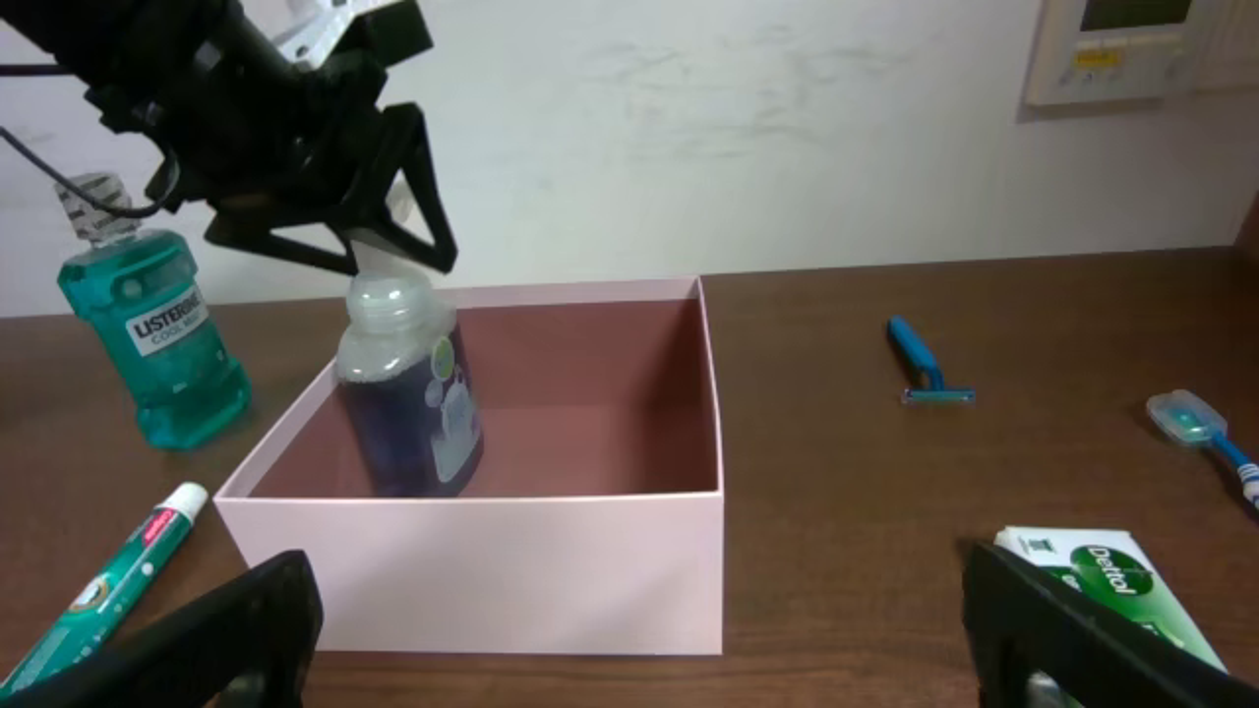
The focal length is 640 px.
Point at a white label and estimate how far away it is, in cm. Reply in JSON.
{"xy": [168, 323], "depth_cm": 40.2}
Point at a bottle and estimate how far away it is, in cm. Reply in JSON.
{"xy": [128, 286], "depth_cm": 38.2}
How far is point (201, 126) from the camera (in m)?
0.23
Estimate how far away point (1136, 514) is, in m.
0.32
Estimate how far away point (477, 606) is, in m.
0.26
